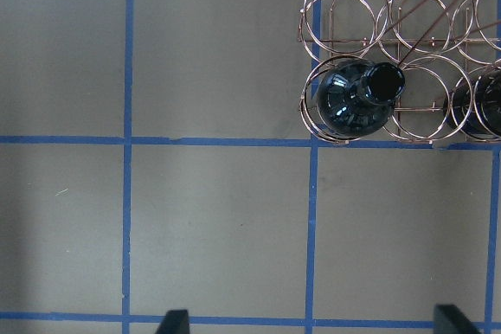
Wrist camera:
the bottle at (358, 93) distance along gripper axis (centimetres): 14.3
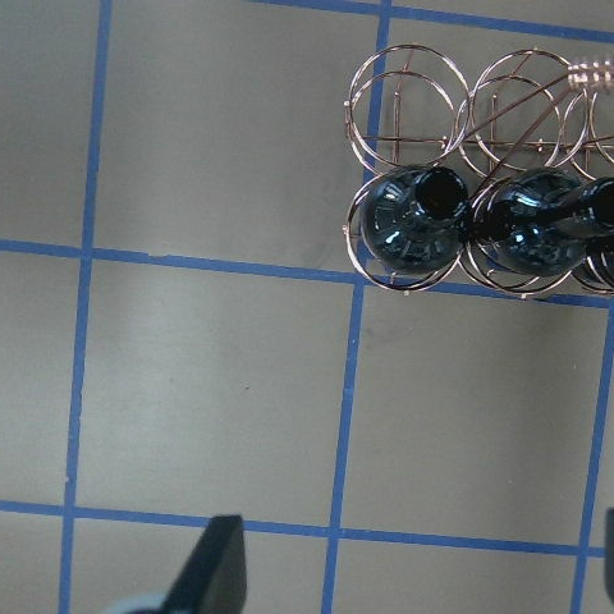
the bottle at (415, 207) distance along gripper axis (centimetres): 13.6
